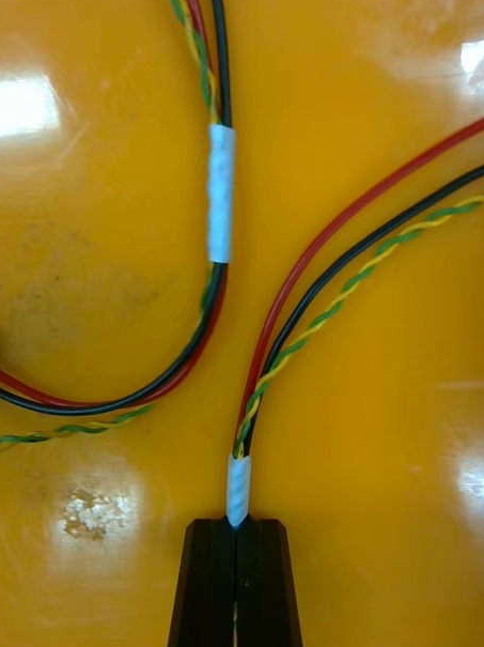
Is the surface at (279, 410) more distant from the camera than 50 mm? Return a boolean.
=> True
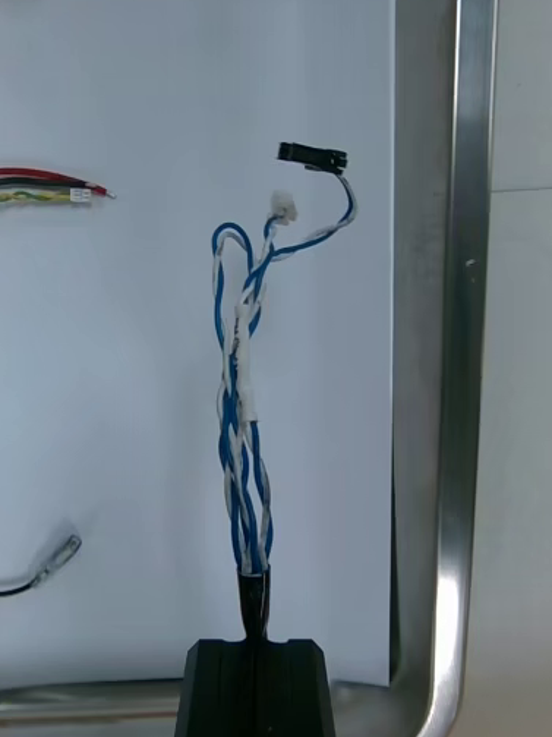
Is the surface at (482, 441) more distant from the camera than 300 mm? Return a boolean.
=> False
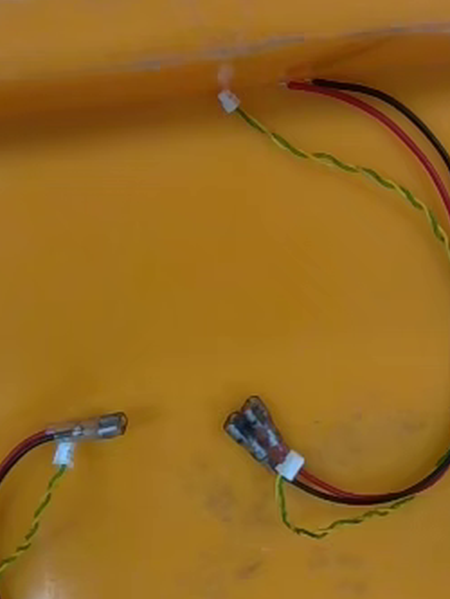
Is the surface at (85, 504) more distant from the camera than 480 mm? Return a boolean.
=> False
